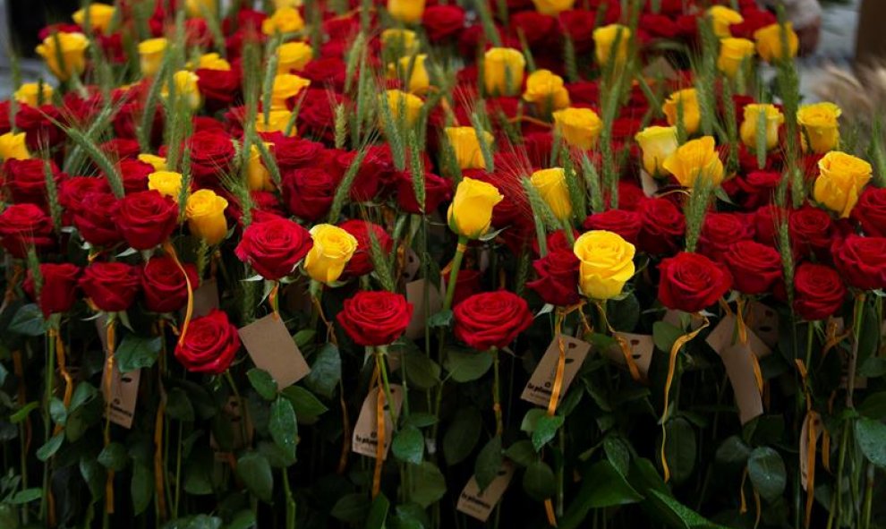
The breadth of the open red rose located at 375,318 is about 0.06 metres.
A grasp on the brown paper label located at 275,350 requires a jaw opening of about 0.04 metres.
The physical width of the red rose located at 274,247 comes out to 0.06 metres.
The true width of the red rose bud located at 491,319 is 0.06 metres.
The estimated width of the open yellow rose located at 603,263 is 0.05 metres.
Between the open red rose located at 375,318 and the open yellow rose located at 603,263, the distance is 0.19 metres.
